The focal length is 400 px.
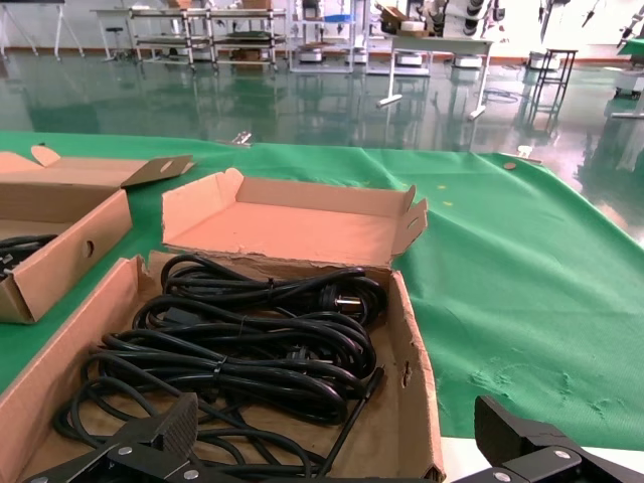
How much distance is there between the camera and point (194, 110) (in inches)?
129.49

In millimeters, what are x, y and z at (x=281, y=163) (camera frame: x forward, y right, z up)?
(657, -71, 132)

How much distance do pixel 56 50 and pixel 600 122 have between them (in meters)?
5.648

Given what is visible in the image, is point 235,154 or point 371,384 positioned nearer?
point 371,384

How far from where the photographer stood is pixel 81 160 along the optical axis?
26.01 inches

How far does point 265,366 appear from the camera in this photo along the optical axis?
0.861ft

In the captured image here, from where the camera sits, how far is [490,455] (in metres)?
0.127

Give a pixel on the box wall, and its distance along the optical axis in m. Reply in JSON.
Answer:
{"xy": [413, 362], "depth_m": 0.262}

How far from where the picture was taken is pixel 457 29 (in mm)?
2642

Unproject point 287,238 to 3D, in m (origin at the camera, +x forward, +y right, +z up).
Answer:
(0.435, -0.040, 0.004)

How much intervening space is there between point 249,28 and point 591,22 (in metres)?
3.441

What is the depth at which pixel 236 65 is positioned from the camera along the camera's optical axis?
4.598m

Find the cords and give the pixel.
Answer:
(252, 342)

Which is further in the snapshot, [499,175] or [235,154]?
[235,154]

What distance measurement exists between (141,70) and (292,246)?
4.860m

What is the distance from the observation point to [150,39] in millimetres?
4474

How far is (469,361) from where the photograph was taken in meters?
0.307

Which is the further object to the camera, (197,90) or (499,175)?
(197,90)

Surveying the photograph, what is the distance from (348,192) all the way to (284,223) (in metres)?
0.102
